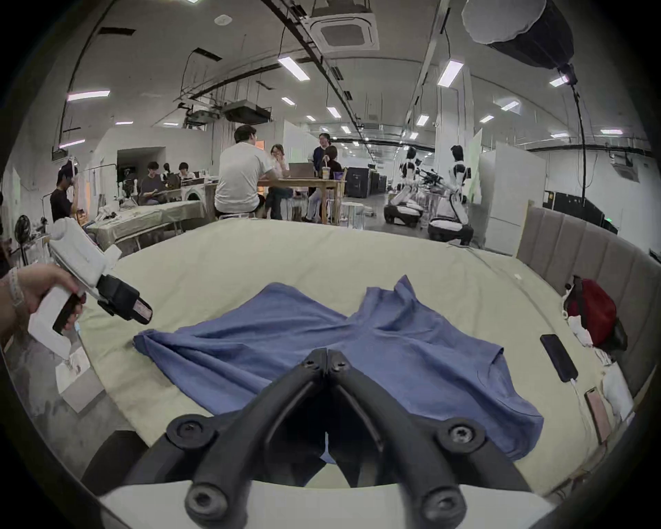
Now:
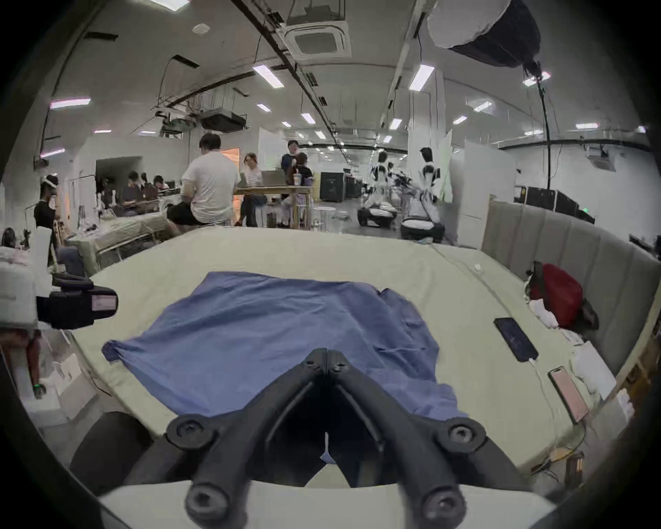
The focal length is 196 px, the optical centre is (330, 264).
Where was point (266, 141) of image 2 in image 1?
[291, 134]
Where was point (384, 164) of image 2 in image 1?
[413, 161]
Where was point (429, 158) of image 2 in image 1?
[459, 157]
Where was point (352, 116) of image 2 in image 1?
[378, 112]
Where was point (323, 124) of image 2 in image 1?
[348, 119]
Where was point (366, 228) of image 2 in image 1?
[392, 226]
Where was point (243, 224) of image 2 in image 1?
[268, 217]
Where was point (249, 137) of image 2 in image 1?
[274, 130]
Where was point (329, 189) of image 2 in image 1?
[354, 184]
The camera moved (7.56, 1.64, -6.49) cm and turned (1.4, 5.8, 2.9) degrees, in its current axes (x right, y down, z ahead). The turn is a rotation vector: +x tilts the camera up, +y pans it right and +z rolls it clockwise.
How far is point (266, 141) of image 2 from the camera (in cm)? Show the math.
Match in image 1: (291, 134)
Lens distortion: too large to triangulate
Depth by eye ≈ 622.1 cm
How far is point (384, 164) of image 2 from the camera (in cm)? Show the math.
Match in image 1: (413, 161)
Lens distortion: too large to triangulate
Depth by eye ≈ 342.1 cm
